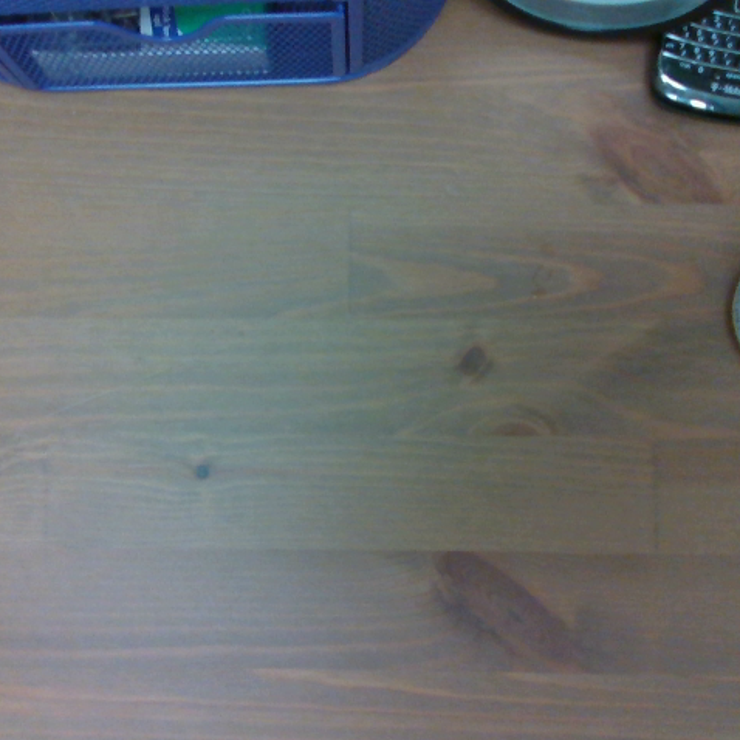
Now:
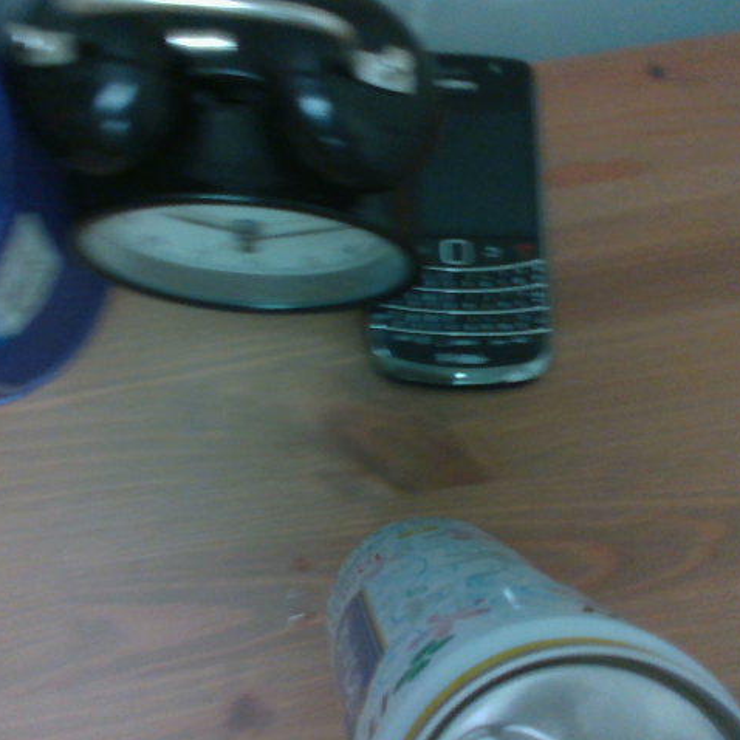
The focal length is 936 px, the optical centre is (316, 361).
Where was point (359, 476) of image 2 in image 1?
[606, 188]
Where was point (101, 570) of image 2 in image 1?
[381, 231]
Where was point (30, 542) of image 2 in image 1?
[327, 199]
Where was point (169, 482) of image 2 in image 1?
[445, 169]
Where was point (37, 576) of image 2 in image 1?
[330, 227]
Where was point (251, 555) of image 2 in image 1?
[505, 238]
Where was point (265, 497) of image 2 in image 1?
[523, 194]
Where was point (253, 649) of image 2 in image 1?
[495, 313]
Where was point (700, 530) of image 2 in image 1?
out of view
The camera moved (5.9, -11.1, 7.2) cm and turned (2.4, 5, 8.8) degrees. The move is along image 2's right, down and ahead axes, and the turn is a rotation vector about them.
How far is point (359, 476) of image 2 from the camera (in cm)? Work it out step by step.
In image 1: (606, 188)
Lens distortion: small
With the camera's turn undone = (606, 188) rotated by (-2.4, -5, -8.8) degrees = (491, 197)
Shift in y = 197 - 476 = -279 px
Pixels from centre = 197 - 361 = -164 px
Depth = (focal length * move down - pixels from centre * move ahead) / shift = (936 * (-11.1) - (-164) * 7.2) / (-279) = (-10389.6 - (-1180.8)) / (-279) = -9208.8 / (-279) = 33.0 cm
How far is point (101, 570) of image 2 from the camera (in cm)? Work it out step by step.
In image 1: (381, 231)
Lens distortion: small
With the camera's turn undone = (381, 231) rotated by (-2.4, -5, -8.8) degrees = (282, 269)
Shift in y = 269 - 570 = -301 px
Pixels from centre = 269 - 361 = -92 px
Depth = (focal length * move down - pixels from centre * move ahead) / shift = (936 * (-11.1) - (-92) * 7.2) / (-301) = (-10389.6 - (-662.4)) / (-301) = -9727.2 / (-301) = 32.3 cm
